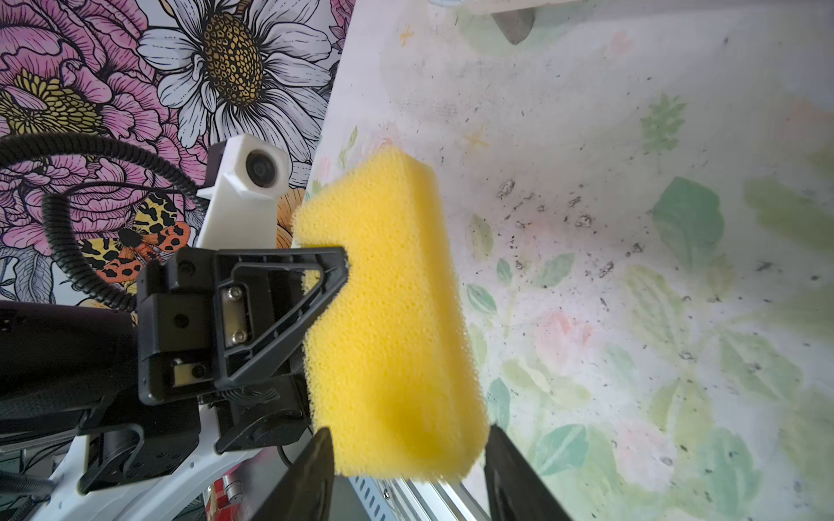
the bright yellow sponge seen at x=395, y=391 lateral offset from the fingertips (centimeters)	left 0.4
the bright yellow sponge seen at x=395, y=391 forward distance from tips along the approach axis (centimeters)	2.0
